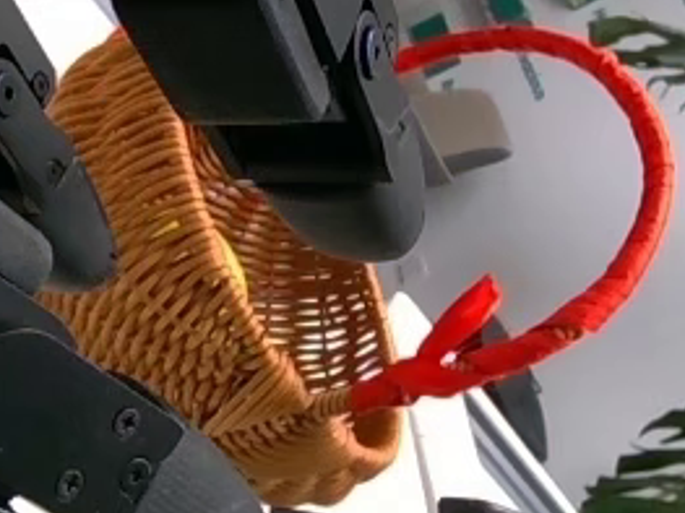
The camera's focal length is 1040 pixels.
* **the surface at (204, 462) depth (from camera):** 0.12 m.
* **the surface at (522, 115) / the surface at (589, 243) distance:** 0.56 m.
* **greater camera distance (the surface at (522, 115), the surface at (170, 212)):** The surface at (522, 115).
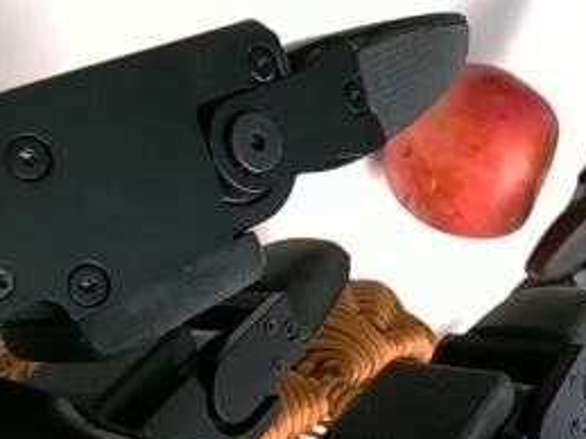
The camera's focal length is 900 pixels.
* **the surface at (385, 270) depth (from camera):** 0.46 m.
* **the surface at (143, 125) / the surface at (385, 270) distance:** 0.38 m.
* **greater camera distance (the surface at (100, 28), the surface at (311, 1)):** The surface at (311, 1).
